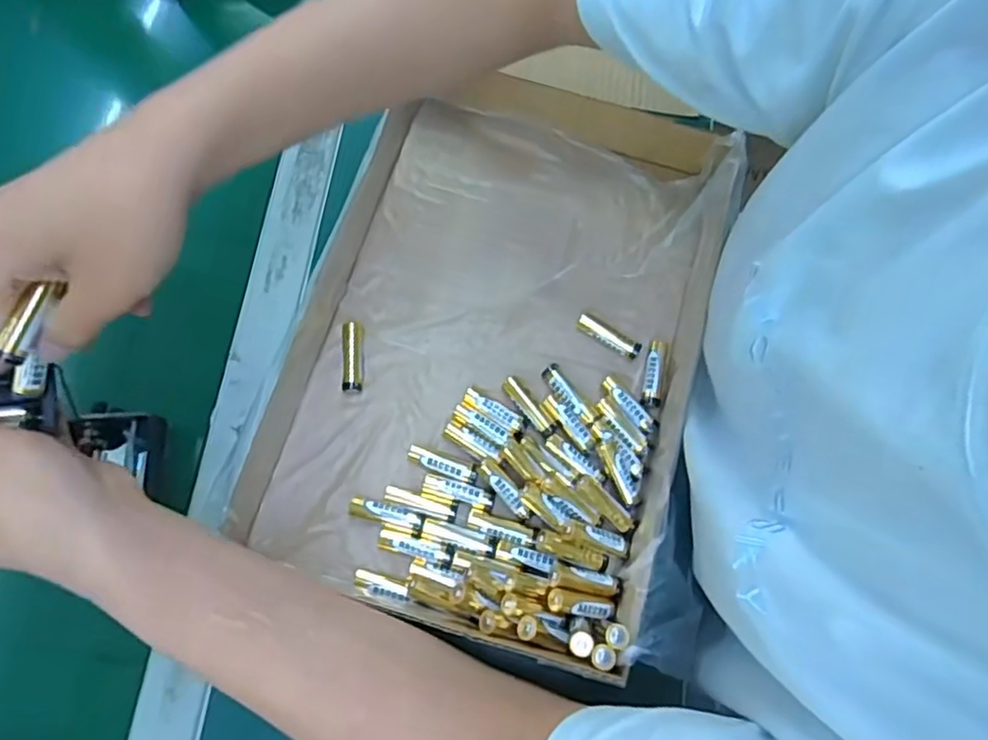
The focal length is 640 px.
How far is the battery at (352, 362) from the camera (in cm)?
45.2
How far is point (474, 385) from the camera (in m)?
0.423
